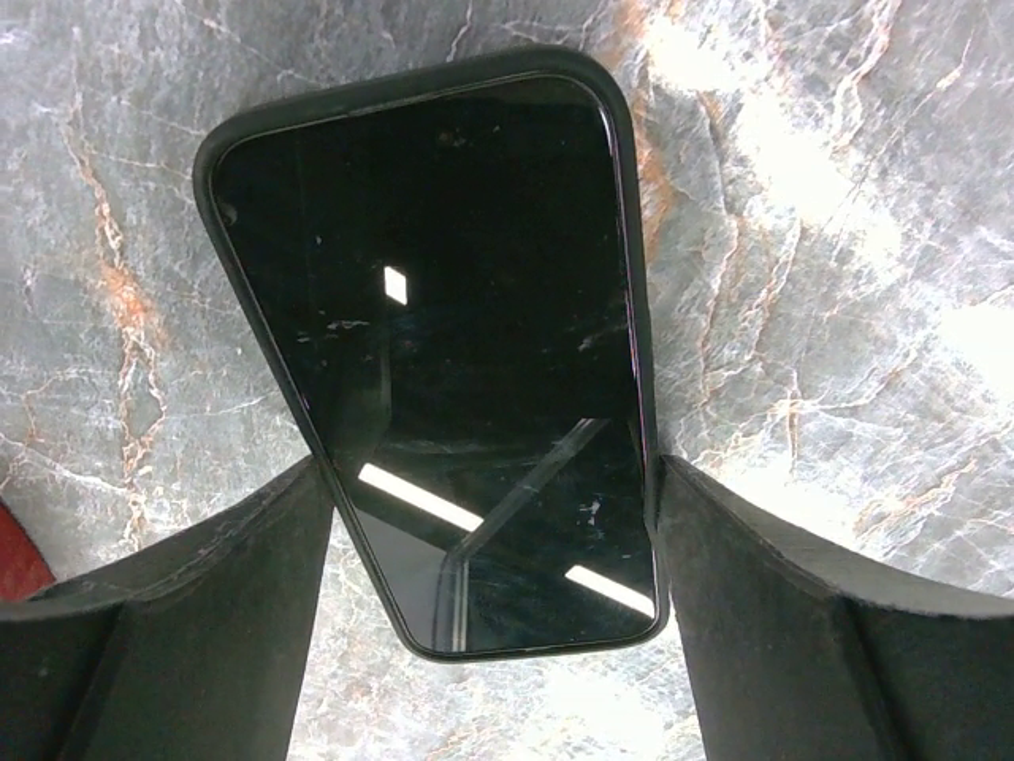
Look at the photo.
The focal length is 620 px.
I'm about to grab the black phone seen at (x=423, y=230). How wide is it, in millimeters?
79 millimeters
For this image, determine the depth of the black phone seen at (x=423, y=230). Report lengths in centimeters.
11.4 centimeters
